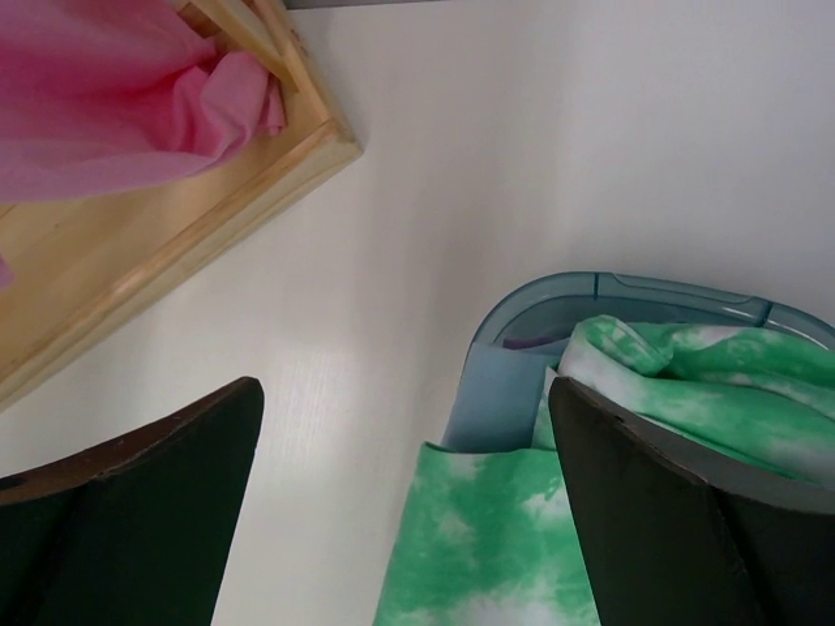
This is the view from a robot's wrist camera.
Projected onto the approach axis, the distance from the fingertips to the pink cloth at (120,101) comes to 0.347 m.
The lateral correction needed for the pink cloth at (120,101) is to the left.
